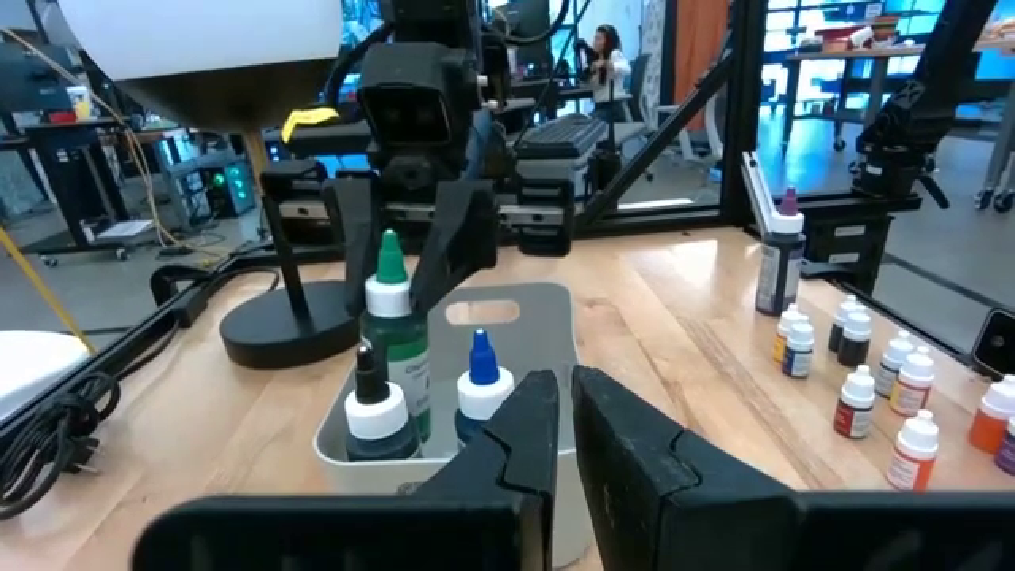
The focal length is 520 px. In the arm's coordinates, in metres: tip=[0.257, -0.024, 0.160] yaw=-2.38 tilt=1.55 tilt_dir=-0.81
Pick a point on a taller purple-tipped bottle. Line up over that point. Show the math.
Taller purple-tipped bottle: pixel (777, 256)
Spot straight below the gripper: below the picture
Error right in the picture ~ 0.224 m
Error up in the picture ~ 0.350 m
Picture right, in the arm's axes = (cos(yaw), sin(yaw)) = (cos(-2.38), sin(-2.38)) = (-0.724, -0.690)
Picture up, in the arm's axes = (-sin(yaw), cos(yaw)) = (0.690, -0.724)
Move = error right * picture right + error up * picture up = 0.224 * (-0.724, -0.690) + 0.350 * (0.690, -0.724) = (0.079, -0.408) m
Goal = tip + move = (0.257, -0.024) + (0.079, -0.408) = (0.336, -0.432) m
Distance to move = sqrt(0.079**2 + (-0.408)**2) = 0.416 m
Lined up to begin with (within 0.02 m)? 0.416 >= 0.02, so no
